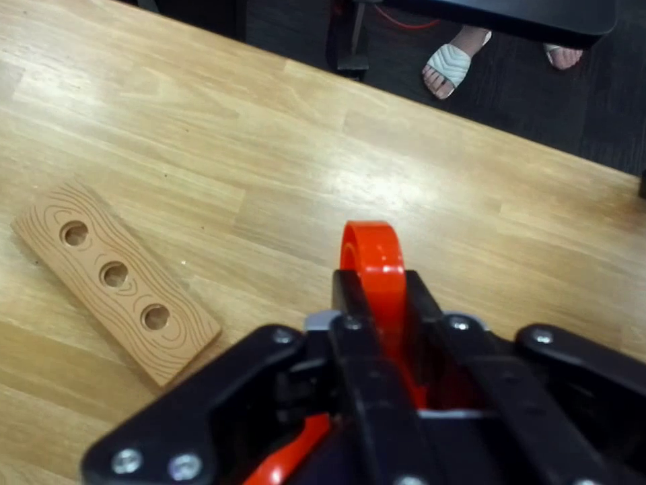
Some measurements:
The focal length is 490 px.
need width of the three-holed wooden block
3.8 cm.
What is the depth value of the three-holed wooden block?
23.4 cm.
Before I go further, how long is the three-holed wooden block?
11.0 cm.
